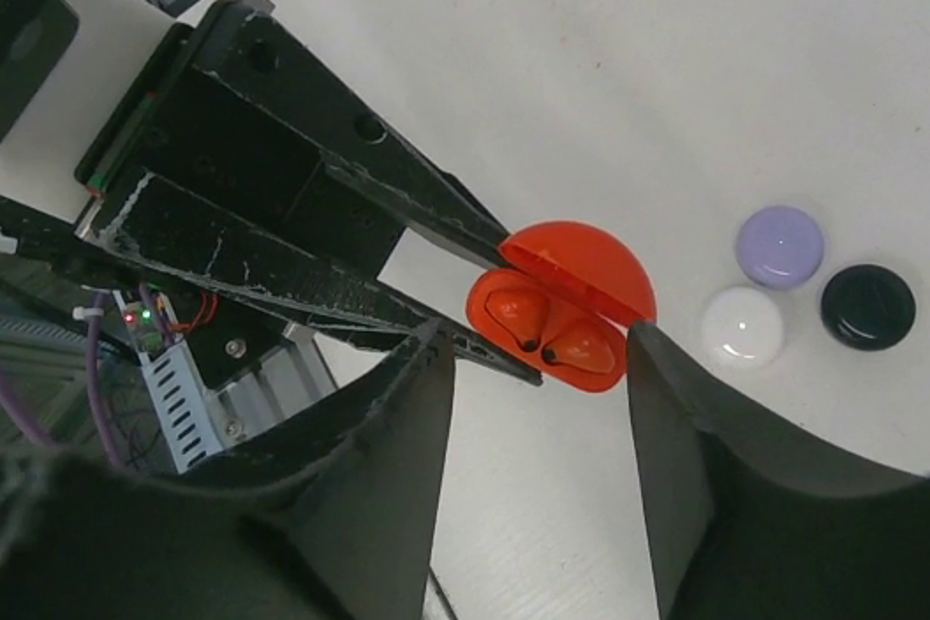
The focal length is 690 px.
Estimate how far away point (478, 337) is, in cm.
19.8
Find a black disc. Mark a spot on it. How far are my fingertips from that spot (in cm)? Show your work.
Where the fingertips would meet: at (540, 333), depth ≈ 14.9 cm
Black disc: at (867, 300), depth ≈ 37.9 cm
Ahead = object depth - fingertip depth = 37.9 - 14.9 = 23.0 cm
Right of the fingertips ≈ 17.9 cm
Down from the fingertips ≈ 0.9 cm
Distance = √(ahead² + right² + down²) = √(23.0² + 17.9² + 0.9²) = 29.2 cm
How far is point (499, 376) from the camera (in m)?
0.436
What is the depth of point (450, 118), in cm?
49.9
